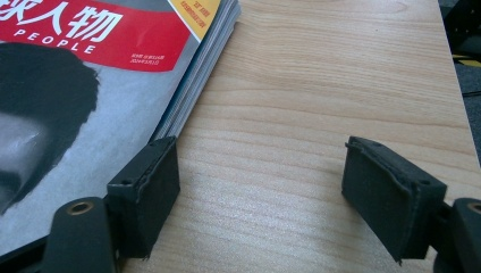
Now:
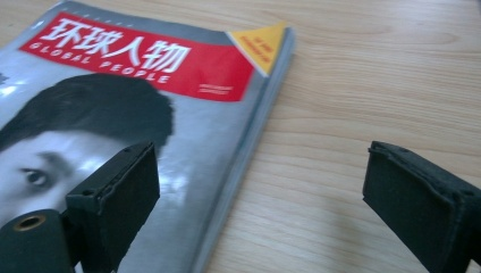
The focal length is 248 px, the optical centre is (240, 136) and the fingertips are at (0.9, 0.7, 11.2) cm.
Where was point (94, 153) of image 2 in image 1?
out of view
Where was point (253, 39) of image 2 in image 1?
[192, 4]
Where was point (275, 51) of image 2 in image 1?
[211, 15]
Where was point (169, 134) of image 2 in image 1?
[92, 110]
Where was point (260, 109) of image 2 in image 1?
[190, 78]
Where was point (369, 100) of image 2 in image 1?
[316, 70]
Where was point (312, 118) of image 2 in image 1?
[255, 90]
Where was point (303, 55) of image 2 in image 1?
[251, 23]
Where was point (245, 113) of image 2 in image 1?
[174, 82]
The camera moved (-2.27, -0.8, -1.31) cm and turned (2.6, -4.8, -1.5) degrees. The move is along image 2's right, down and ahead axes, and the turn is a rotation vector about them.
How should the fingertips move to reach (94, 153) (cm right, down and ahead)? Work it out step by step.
In image 1: out of view, so can't triangulate
Depth by eye ≈ 13.4 cm
Right of the camera = (x − centre x) × depth / focal length = (94 − 240) × 13.4 / 248 = -7.9 cm
Down from the camera = (y − centre y) × depth / focal length = (153 − 136) × 13.4 / 248 = 0.9 cm
Offset = (right, down, depth) − fingertips = (-7.9, 0.9, 13.4) − (0.9, 0.7, 11.2) = (-8.8, 0.2, 2.2) cm
Between the fingers? no
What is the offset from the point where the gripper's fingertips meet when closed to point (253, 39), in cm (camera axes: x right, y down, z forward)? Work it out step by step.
In image 1: (192, 4)
Lens distortion: small
With the camera's turn undone = (192, 4) rotated by (-2.6, 4.8, 1.5) degrees = (217, 19)
Shift in x = 217 − 253 = -36 px
Pixels from centre = 217 − 240 = -23 px
Depth = (focal length × move right − pixels from centre × move ahead) / shift = (248 × (-2.27) − (-23) × (-1.31)) / (-36) = (-562.96 − 30.13) / (-36) = -593.09 / (-36) = 16.5 cm
Right of the camera = (x − centre x) × depth / focal length = (253 − 240) × 16.5 / 248 = 0.9 cm
Down from the camera = (y − centre y) × depth / focal length = (39 − 136) × 16.5 / 248 = -6.5 cm
Offset = (right, down, depth) − fingertips = (0.9, -6.5, 16.5) − (0.9, 0.7, 11.2) = (0.0, -7.2, 5.3) cm
Between the fingers? no
